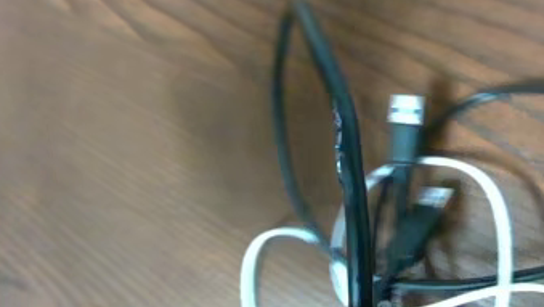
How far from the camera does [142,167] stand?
0.33 metres

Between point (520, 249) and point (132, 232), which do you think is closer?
point (520, 249)

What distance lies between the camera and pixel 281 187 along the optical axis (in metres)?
0.27

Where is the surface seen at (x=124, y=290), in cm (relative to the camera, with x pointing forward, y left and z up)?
(31.8, 8.5, -8.0)

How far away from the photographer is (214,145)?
297mm

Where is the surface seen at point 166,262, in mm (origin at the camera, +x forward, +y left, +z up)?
(303, 58, -62)

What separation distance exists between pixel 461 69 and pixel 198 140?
0.495ft

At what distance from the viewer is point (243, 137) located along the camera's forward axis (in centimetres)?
28.7

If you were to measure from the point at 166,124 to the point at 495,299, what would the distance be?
0.680ft

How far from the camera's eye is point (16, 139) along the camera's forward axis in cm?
39.7

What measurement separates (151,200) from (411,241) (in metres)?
0.16

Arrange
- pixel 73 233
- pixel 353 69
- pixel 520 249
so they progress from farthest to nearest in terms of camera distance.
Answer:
1. pixel 73 233
2. pixel 353 69
3. pixel 520 249

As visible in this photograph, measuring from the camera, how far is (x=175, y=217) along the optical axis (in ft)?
1.00

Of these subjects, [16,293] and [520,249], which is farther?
[16,293]

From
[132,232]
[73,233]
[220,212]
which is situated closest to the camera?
[220,212]

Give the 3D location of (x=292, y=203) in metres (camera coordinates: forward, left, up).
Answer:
(0.264, -0.011, -0.025)

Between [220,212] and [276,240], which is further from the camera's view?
[220,212]

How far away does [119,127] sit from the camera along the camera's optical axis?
0.34 m

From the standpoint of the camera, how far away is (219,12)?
1.020ft

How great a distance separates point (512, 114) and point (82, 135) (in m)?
0.27

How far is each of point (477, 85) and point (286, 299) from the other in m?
0.14

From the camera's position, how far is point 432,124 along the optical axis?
230 millimetres

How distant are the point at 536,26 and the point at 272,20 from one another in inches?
5.42
